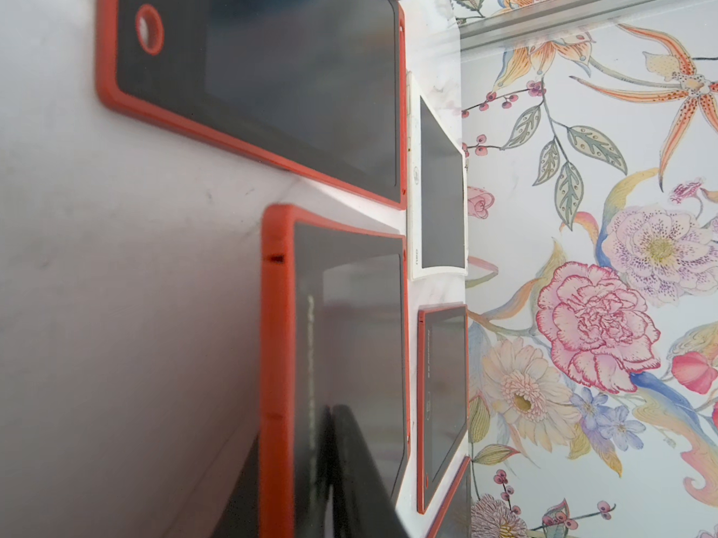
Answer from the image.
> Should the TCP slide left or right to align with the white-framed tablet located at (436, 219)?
From what I can see, right.
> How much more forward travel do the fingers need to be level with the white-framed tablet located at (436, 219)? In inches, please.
Close to 9.8 inches.
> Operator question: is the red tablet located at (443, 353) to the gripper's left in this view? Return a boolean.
false
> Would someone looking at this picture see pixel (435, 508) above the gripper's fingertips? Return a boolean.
False.
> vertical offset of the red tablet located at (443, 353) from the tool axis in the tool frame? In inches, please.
Go 6.9 inches down.
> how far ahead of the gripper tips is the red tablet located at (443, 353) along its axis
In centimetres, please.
19.6 centimetres more.
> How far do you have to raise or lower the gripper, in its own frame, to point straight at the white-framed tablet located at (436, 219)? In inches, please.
It's 2.5 inches down.
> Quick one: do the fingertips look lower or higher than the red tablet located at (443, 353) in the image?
The fingertips are lower in the image.
